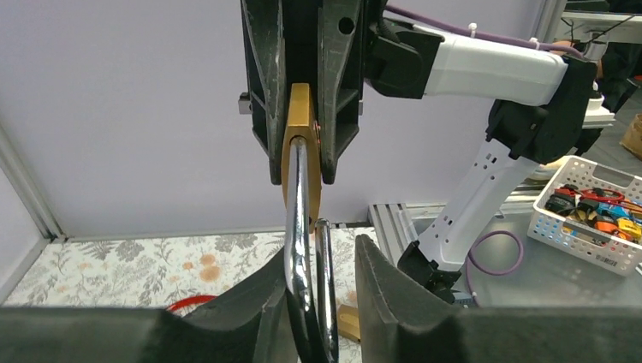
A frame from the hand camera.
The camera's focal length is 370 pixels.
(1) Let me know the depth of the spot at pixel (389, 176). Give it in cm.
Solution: Approximately 85.3 centimetres
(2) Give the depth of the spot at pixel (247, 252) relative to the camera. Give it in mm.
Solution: Approximately 771 millimetres
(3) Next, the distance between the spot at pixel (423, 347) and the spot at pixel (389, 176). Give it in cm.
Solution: Approximately 82.2 centimetres
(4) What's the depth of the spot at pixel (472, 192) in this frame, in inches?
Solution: Approximately 19.4 inches
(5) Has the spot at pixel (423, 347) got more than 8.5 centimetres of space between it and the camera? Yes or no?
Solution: No
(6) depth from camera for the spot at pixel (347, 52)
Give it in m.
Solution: Approximately 0.185 metres
